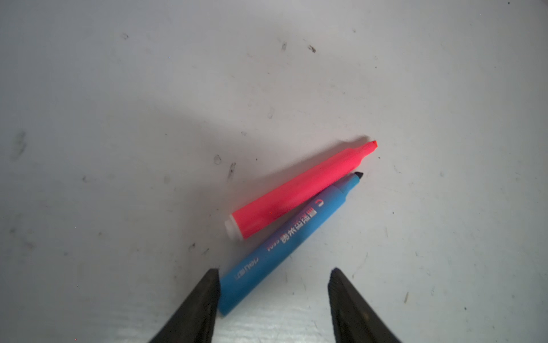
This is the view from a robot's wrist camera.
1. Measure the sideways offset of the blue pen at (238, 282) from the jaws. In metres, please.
0.017 to the left
